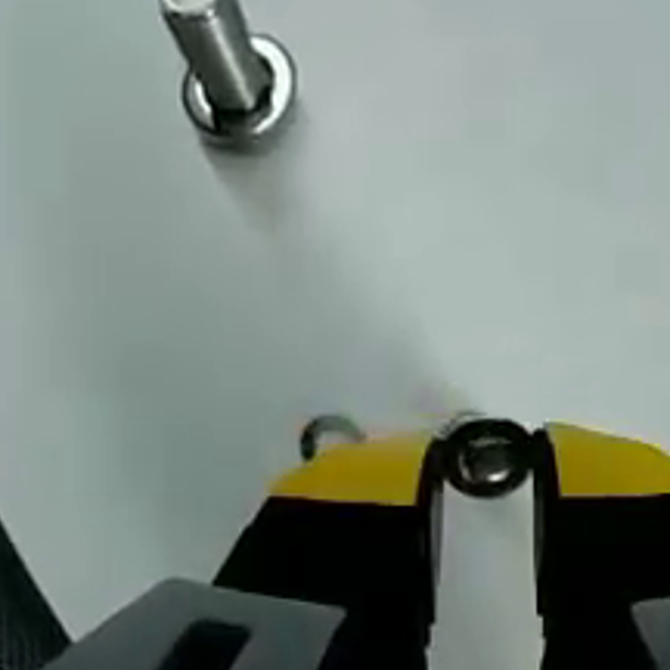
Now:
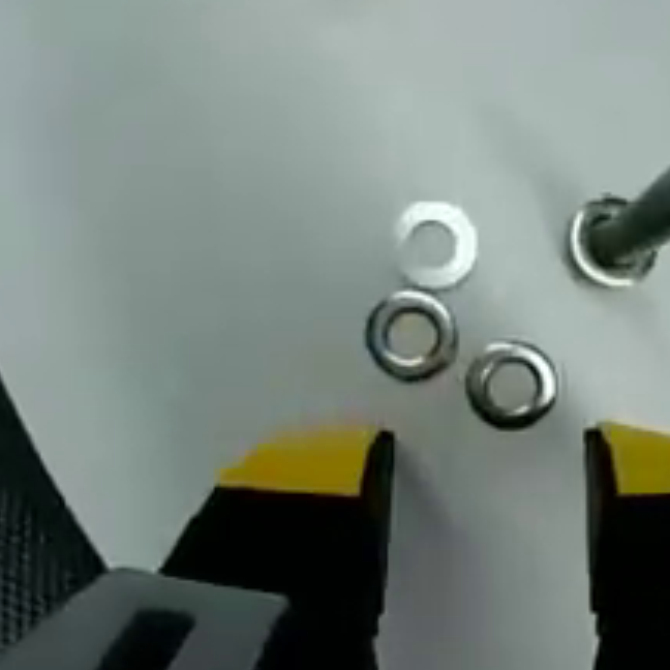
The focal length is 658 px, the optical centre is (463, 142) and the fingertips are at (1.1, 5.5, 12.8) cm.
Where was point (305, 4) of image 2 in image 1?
[241, 227]
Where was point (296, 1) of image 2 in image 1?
[233, 224]
